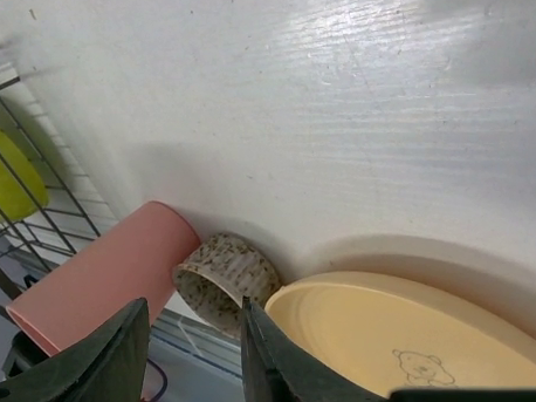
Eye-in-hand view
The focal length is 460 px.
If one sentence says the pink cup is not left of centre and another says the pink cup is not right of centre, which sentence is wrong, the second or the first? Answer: the first
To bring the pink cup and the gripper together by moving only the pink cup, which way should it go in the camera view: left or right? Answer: right
